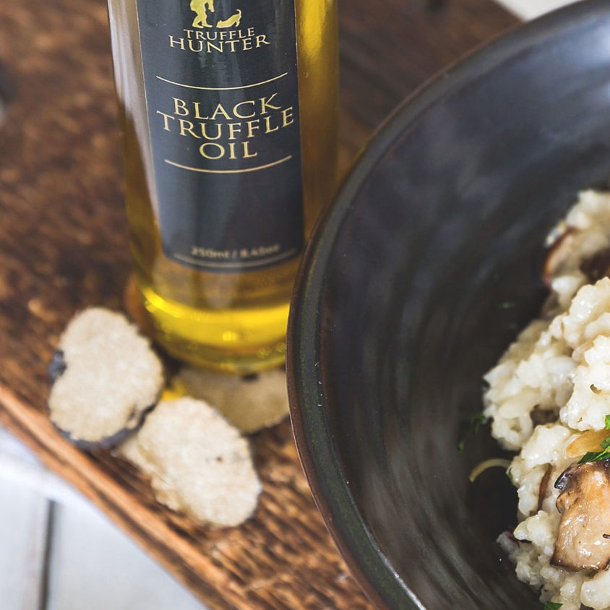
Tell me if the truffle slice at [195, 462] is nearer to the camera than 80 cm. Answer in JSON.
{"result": true}
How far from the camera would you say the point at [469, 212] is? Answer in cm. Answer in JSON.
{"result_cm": 38.5}
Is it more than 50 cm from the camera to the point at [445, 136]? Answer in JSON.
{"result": false}
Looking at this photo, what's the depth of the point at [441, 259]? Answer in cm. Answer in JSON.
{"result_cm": 37.8}
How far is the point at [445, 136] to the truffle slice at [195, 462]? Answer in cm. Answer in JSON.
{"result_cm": 9.2}
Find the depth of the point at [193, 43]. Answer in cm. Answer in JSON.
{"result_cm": 33.2}
